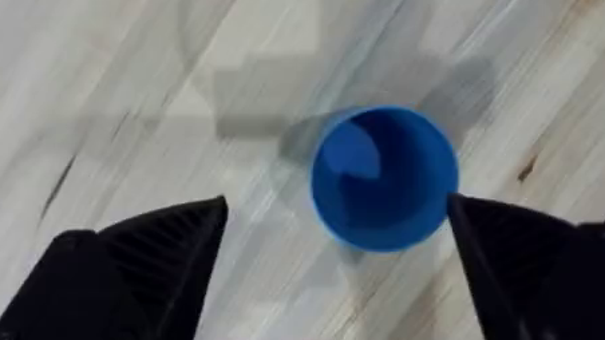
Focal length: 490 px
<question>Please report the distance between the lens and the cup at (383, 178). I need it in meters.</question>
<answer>0.34</answer>
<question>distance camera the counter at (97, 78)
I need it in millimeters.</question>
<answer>326</answer>
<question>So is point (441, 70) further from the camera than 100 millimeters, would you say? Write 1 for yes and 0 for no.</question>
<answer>1</answer>
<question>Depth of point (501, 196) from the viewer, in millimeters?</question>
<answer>351</answer>
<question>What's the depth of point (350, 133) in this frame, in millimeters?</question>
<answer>334</answer>
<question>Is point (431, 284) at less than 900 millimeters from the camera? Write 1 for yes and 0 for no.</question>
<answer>1</answer>
